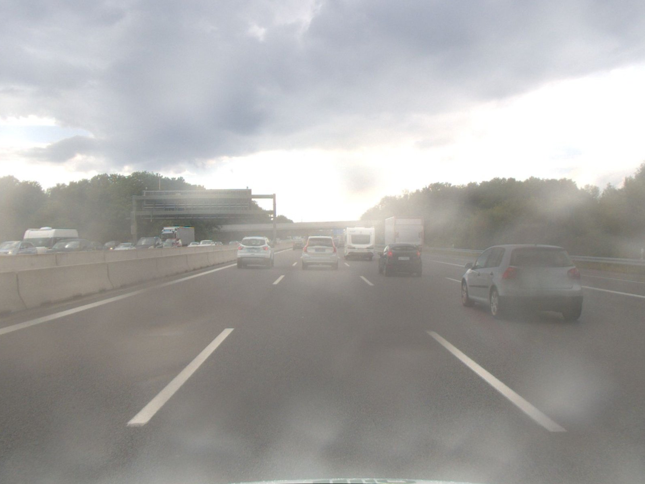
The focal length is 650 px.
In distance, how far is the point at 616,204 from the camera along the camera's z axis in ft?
171

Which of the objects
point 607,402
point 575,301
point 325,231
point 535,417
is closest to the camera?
point 535,417

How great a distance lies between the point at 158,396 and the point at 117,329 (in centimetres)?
519

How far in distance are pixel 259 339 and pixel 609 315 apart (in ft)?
26.2

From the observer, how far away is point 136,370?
7.70m

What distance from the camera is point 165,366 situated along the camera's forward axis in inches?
306

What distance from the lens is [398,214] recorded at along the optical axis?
54.3 metres

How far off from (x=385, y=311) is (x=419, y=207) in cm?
4061

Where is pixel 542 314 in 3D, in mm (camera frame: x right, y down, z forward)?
(3929, 1237, 11595)

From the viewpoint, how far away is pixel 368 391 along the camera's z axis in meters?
6.74

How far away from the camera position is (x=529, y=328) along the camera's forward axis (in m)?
11.7

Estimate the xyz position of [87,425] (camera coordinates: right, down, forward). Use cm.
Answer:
(-195, 145, 542)

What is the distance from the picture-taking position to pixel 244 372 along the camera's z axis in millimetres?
7564

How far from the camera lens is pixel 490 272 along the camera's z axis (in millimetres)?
14000

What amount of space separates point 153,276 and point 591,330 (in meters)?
17.5

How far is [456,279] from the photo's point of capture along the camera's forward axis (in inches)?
1056

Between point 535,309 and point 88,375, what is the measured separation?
25.5ft

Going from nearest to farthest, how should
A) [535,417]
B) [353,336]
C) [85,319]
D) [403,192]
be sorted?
[535,417]
[353,336]
[85,319]
[403,192]

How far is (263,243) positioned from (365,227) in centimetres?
1880

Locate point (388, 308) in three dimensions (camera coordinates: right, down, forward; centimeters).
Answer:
(152, 146, 1491)

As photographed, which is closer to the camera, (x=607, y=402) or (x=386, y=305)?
(x=607, y=402)

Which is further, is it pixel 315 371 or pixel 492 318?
pixel 492 318

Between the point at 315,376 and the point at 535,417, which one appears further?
the point at 315,376
